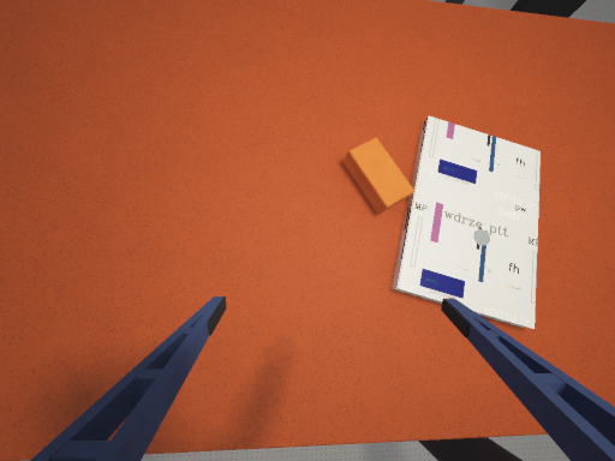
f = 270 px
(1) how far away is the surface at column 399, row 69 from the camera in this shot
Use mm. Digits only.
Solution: 395
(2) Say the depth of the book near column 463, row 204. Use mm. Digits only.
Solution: 330
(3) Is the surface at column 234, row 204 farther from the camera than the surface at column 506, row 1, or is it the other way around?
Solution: surface at column 506, row 1
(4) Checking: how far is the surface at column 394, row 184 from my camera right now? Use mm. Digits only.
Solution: 311
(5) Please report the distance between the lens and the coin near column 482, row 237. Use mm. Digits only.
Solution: 319
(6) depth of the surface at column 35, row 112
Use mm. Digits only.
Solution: 318
